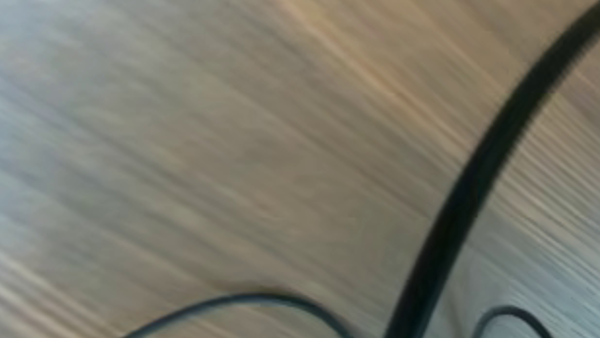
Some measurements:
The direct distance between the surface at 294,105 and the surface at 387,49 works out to 3.9 cm.
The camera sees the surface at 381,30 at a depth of 22.3 cm.
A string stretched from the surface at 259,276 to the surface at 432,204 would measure 7.2 cm.
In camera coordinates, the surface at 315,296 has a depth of 24.4 cm.
